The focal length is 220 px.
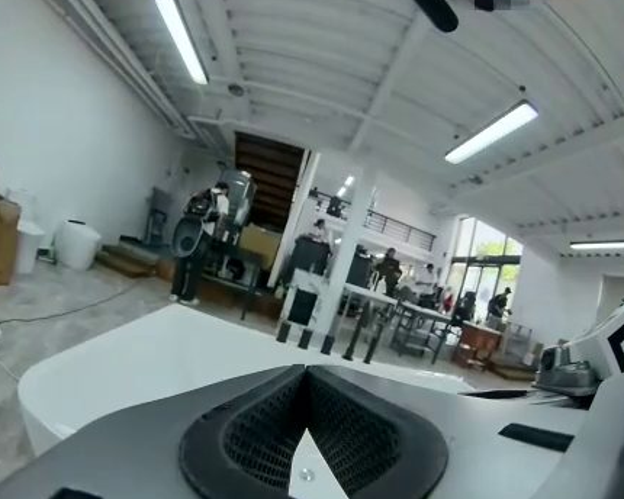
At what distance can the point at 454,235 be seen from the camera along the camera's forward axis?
570.5cm

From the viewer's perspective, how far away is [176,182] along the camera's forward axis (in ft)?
13.67

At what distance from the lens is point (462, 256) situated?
5511 millimetres

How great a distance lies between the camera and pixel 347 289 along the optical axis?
3.05 metres

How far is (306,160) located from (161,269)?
3.00 metres

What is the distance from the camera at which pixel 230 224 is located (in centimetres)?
322.5

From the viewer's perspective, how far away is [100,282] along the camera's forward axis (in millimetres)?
1845

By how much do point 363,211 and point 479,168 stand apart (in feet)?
5.97

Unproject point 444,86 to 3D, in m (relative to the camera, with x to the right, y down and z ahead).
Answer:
(1.278, -1.565, 1.647)

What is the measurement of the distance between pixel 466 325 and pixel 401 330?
3.976 feet

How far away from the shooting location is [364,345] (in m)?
3.02

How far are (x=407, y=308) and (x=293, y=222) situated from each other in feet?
7.31

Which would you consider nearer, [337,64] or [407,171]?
[337,64]

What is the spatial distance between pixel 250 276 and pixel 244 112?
2484 mm

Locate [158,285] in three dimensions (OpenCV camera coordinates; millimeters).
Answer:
(-2080, 476, 2569)

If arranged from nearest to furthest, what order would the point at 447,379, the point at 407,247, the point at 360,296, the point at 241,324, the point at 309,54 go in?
1. the point at 447,379
2. the point at 309,54
3. the point at 241,324
4. the point at 360,296
5. the point at 407,247

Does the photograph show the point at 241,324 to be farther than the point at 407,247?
No

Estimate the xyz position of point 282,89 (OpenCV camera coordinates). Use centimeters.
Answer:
(-31.3, -178.8, 211.6)

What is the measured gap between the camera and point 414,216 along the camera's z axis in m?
5.54

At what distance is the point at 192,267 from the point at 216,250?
361 mm

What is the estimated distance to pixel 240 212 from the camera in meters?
3.31

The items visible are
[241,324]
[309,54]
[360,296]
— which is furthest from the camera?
[360,296]

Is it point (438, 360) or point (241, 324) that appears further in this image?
point (438, 360)
